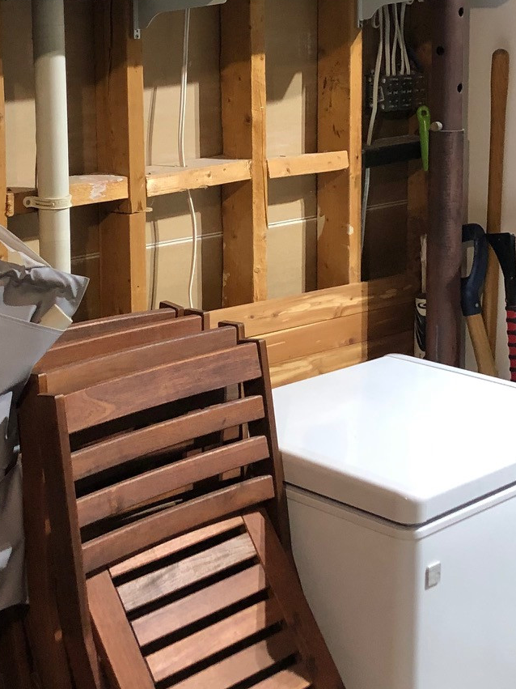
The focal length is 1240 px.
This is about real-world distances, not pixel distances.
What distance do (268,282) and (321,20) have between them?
58cm

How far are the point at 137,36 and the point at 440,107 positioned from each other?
2.77 feet

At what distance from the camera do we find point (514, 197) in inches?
109

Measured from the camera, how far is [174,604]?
6.26 feet

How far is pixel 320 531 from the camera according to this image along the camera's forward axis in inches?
82.0

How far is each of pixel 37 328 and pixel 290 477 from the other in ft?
2.10

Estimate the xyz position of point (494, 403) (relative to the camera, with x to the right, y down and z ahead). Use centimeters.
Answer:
(44, 11, 239)

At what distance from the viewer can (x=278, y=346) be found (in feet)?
8.61

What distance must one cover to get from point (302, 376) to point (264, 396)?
2.15 ft

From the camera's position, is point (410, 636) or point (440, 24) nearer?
point (410, 636)

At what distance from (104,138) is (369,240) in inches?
34.4

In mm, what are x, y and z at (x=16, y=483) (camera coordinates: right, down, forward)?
(-349, 199, 1812)

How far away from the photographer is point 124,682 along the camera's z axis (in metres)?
1.80

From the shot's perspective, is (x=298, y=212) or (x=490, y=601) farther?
(x=298, y=212)

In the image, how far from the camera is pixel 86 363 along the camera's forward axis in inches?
72.6

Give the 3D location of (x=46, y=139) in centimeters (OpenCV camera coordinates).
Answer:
(-35, -33, 199)

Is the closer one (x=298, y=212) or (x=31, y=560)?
(x=31, y=560)

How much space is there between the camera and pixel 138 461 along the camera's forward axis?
197 cm

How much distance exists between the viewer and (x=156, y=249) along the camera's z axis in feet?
8.01

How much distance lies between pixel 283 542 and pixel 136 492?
1.16ft

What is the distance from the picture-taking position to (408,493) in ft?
6.42
